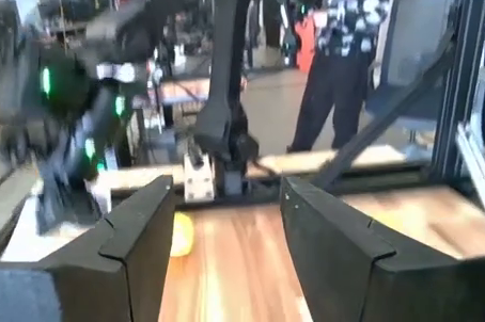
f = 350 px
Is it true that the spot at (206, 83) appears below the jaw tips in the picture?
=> no
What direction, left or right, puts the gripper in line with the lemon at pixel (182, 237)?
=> left
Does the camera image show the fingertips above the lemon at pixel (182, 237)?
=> yes
